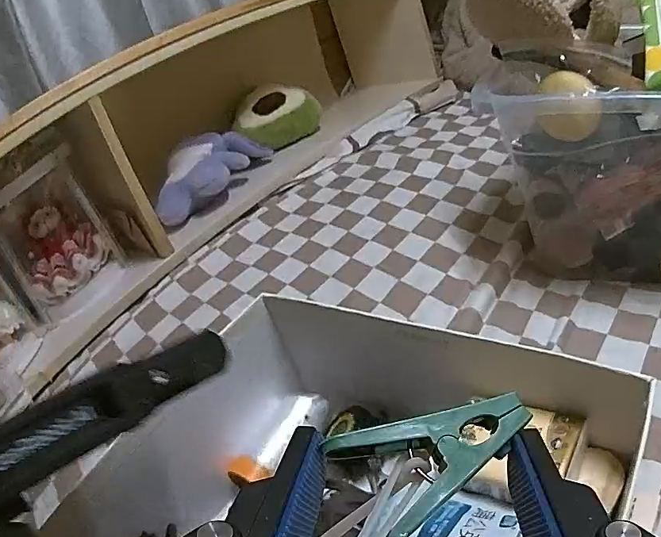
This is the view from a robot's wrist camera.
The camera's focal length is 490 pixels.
Tell me how far into the scene the wooden shelf near (224, 86) sits, measured from the camera.
approx. 94.2 cm
How distant is the white cardboard box near (455, 353) from the green clothes peg near (437, 428)?
approx. 15.8 cm
Which is the far one, the spot at (647, 170) or the white cardboard box near (455, 353)?
the spot at (647, 170)
distance camera the green clothes peg near (437, 428)
approx. 11.5 cm
Depth of the spot at (397, 284) from the viewer?
approx. 51.0 cm
Checking: how far is the spot at (404, 501) from my camera right now?
approx. 11.3 cm
Camera distance of the spot at (633, 222)?
approx. 37.6 cm
